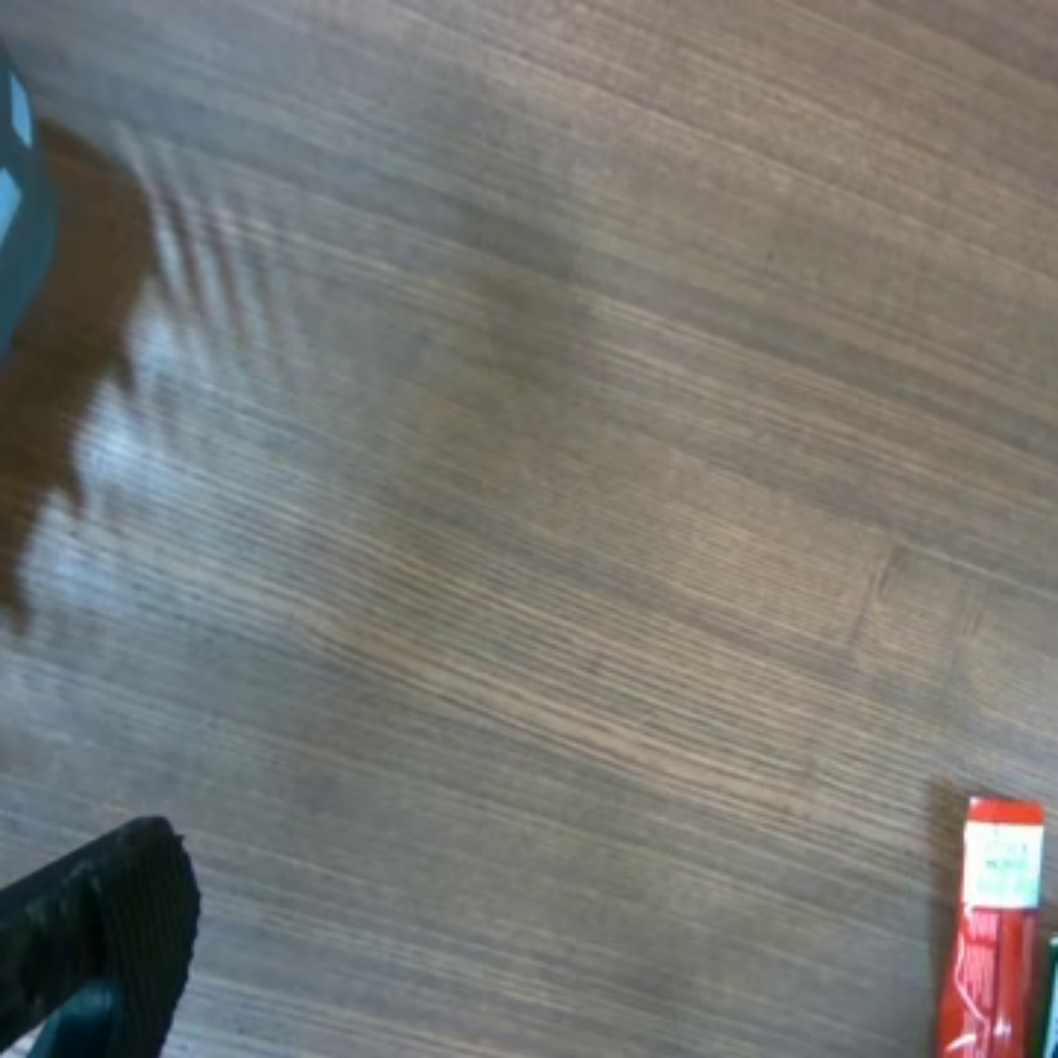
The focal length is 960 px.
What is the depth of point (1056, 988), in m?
0.29
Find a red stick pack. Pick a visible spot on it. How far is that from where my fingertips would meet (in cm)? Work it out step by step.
Where the fingertips would meet: at (663, 869), depth: about 9.5 cm
Red stick pack: at (994, 950), depth: about 29.9 cm
Forward = object depth - fingertip depth = 29.9 - 9.5 = 20.4 cm
Right of the fingertips: about 10.2 cm
Down from the fingertips: about 9.9 cm
Straight-line distance = sqrt(forward^2 + right^2 + down^2) = sqrt(20.4^2 + 10.2^2 + 9.9^2) = 24.9 cm
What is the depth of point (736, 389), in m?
0.32
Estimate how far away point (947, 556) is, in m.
0.32
